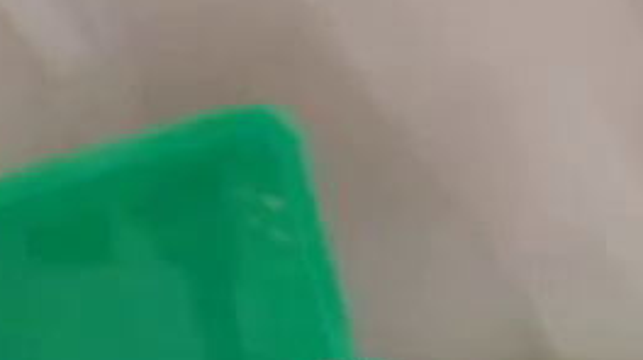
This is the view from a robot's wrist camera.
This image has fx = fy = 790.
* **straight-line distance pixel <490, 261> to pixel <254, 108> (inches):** 3
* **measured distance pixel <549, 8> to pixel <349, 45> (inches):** 2
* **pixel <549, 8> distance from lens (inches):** 8
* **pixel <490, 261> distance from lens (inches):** 8
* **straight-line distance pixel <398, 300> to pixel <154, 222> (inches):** 3
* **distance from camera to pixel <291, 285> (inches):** 8
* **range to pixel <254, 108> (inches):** 8
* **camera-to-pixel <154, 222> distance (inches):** 8
